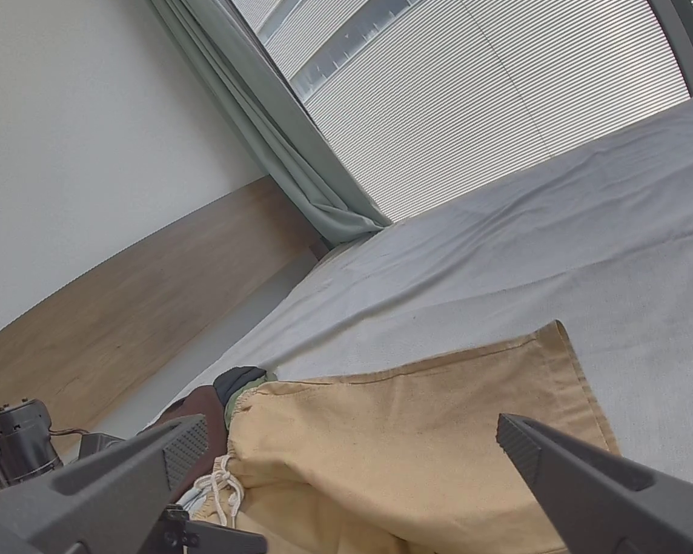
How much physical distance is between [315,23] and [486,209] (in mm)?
1047

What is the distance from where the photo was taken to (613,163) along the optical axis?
51.8 centimetres

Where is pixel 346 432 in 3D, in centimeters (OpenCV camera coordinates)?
(0.0, 18.2, 34.8)

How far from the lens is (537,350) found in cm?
28.2

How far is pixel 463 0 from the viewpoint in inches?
31.05

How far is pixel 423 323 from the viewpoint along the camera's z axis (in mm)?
482

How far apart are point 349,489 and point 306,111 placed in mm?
1341

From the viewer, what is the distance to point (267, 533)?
0.885 ft

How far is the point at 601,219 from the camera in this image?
0.399 meters

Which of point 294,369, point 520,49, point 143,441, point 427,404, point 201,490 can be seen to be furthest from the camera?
point 520,49

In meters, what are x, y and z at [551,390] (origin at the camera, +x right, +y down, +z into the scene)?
(0.178, 0.100, 0.237)

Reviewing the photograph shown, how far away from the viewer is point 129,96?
104.6 centimetres

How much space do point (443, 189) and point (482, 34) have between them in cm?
58.2

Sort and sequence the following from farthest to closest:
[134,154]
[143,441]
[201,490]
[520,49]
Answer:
[134,154], [520,49], [201,490], [143,441]

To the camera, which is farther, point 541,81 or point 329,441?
point 541,81

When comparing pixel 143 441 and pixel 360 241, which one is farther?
pixel 360 241

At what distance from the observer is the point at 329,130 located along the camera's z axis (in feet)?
4.132

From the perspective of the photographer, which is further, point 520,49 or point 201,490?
point 520,49

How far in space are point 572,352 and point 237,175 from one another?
1.393 metres

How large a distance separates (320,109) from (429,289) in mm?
1025

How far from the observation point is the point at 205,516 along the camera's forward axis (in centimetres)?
32.6

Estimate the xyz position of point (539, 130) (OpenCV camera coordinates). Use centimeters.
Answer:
(65.7, -49.1, 89.9)

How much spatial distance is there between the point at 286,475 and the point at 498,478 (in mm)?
209
